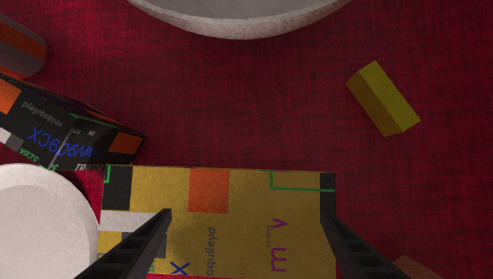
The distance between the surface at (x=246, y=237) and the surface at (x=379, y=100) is 157 mm.
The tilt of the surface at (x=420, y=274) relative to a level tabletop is 90 degrees.
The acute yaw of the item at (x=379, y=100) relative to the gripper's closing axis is 57 degrees.
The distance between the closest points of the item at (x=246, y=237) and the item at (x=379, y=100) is 77 mm.
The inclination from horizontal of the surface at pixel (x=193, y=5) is 50 degrees.
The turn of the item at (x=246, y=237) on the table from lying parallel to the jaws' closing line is 1 degree.
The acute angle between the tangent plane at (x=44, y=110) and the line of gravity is 90 degrees.
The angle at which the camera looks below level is 83 degrees.
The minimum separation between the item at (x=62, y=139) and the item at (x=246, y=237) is 22 mm.
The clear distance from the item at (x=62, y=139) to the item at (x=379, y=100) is 205 mm.
